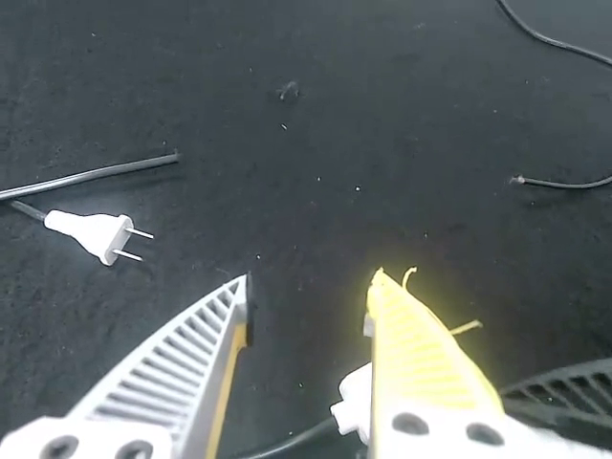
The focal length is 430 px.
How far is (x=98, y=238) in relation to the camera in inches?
9.00

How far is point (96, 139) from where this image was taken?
27.9 centimetres

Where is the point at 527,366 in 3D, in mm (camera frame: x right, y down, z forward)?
(111, 69, 208)

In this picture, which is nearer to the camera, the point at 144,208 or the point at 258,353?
the point at 258,353

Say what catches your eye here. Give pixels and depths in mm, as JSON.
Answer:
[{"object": "loose plug", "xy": [97, 232], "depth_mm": 231}]

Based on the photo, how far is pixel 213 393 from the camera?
0.09m

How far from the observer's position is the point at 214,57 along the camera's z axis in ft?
1.09

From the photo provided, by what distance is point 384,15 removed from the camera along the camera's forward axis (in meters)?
0.38

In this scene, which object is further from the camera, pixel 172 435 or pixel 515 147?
pixel 515 147

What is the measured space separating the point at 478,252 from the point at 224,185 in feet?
0.50

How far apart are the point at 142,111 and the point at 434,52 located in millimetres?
232

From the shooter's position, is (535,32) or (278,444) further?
(535,32)

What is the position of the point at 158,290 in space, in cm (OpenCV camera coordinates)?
(-6.9, 3.5, 22.1)

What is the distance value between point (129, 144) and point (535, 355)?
25.8 centimetres

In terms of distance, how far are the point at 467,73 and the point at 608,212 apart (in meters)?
0.14

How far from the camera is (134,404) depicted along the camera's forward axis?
82 millimetres

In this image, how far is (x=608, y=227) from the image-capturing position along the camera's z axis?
259 millimetres

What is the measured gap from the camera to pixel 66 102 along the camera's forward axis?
298 millimetres
